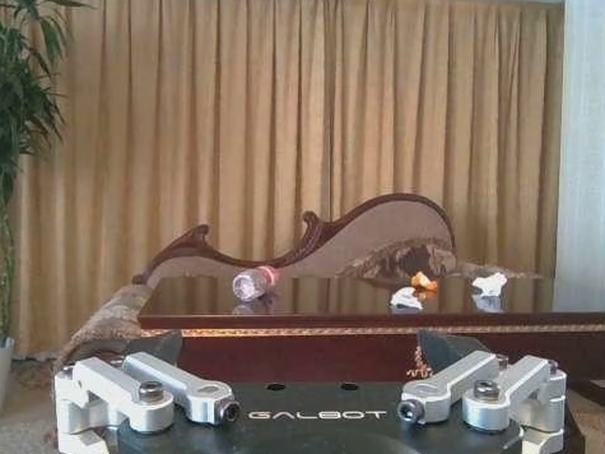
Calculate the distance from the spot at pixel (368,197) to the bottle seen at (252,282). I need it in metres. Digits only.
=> 2.27
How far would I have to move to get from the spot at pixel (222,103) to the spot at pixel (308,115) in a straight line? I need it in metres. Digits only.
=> 0.54
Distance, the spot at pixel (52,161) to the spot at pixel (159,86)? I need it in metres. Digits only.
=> 0.78
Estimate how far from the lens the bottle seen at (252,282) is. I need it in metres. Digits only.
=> 1.10
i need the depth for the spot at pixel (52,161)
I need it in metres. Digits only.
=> 2.89
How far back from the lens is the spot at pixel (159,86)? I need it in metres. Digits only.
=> 3.00
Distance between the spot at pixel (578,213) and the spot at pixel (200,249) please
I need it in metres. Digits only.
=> 2.12
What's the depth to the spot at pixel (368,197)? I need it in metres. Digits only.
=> 3.28
